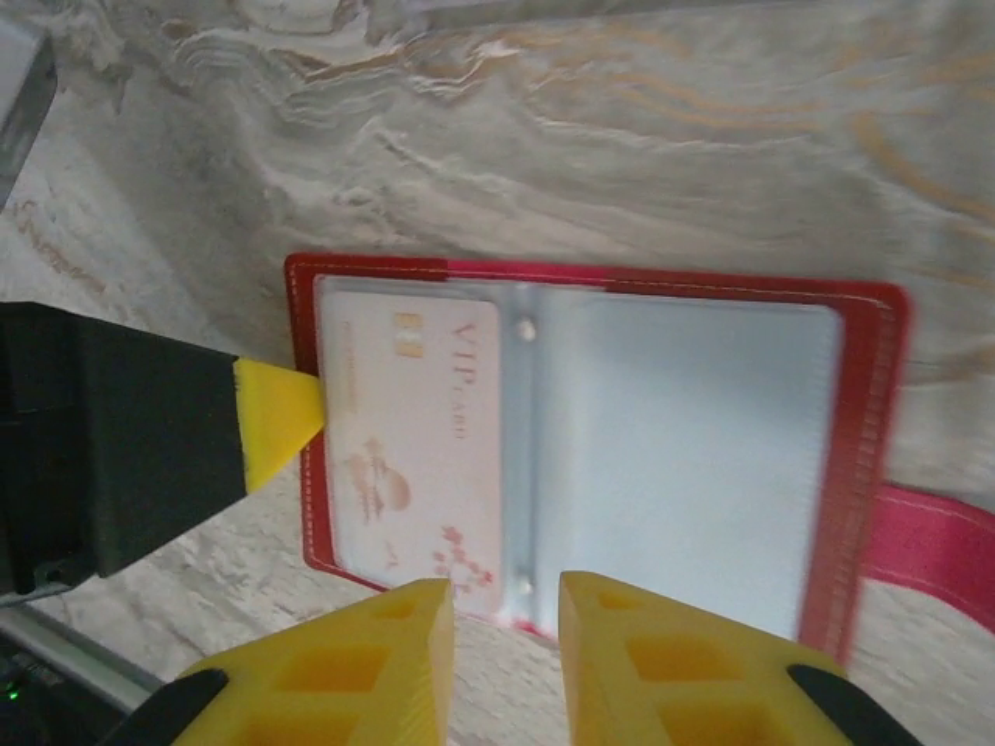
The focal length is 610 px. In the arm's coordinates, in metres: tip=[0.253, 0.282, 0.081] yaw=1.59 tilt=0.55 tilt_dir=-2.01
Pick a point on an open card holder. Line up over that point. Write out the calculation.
Open card holder: pixel (700, 451)
Where the gripper would land: (621, 478)
Gap right in the image: about 0.017 m
Gap up in the image: about 0.009 m
Image right, in the arm's axes = (cos(yaw), sin(yaw)) = (cos(1.59), sin(1.59)) = (-0.019, 1.000)
Image up, in the arm's axes = (-sin(yaw), cos(yaw)) = (-1.000, -0.019)
Move = gap right * image right + gap up * image up = 0.017 * (-0.019, 1.000) + 0.009 * (-1.000, -0.019) = (-0.009, 0.017) m
Goal = tip + move = (0.253, 0.282) + (-0.009, 0.017) = (0.244, 0.299) m
Distance to move = sqrt((-0.009)^2 + 0.017^2) = 0.019 m
Lined up already (within 0.02 m)? 0.019 < 0.02, so yes
